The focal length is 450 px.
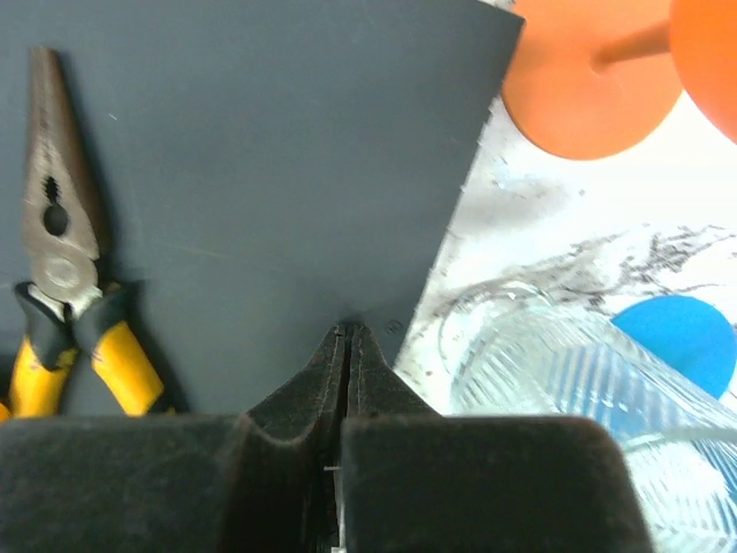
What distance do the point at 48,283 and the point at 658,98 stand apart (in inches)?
8.68

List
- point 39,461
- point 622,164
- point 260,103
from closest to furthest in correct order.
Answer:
point 39,461 → point 260,103 → point 622,164

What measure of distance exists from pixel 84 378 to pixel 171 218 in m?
0.06

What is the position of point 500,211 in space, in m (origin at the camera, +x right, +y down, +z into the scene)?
(0.053, -0.028, 0.187)

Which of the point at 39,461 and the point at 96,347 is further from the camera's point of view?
the point at 96,347

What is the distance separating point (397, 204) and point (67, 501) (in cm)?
12.0

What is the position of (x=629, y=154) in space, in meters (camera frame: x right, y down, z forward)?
(0.104, -0.051, 0.181)

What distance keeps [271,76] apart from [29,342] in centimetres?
10.8

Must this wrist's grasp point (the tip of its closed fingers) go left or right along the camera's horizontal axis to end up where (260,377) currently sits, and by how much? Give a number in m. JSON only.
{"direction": "left", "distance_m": 0.033}

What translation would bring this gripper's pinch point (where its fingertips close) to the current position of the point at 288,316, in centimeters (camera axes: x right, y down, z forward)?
(-2.2, -0.7, 0.1)

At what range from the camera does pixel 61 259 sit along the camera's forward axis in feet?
0.42

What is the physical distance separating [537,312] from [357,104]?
0.389ft

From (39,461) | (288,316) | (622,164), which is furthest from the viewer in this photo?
(622,164)

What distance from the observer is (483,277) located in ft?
0.64

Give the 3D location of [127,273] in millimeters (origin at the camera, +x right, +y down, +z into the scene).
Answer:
(-77, -2, 141)

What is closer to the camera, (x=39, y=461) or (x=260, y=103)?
(x=39, y=461)

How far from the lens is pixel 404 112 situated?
13.2 cm

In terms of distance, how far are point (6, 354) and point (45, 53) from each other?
0.307 ft

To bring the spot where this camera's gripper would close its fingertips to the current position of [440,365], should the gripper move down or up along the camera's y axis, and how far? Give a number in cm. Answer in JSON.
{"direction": "down", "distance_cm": 2.0}

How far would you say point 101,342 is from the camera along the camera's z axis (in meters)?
0.14

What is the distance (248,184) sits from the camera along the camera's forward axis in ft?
0.45

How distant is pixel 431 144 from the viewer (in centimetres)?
13.5

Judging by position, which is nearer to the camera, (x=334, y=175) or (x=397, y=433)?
(x=397, y=433)

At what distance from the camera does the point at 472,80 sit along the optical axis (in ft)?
0.43

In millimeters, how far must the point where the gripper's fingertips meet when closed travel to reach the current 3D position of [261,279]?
36

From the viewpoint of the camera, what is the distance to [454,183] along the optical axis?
139 millimetres

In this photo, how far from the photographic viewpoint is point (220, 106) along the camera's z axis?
12.8 cm
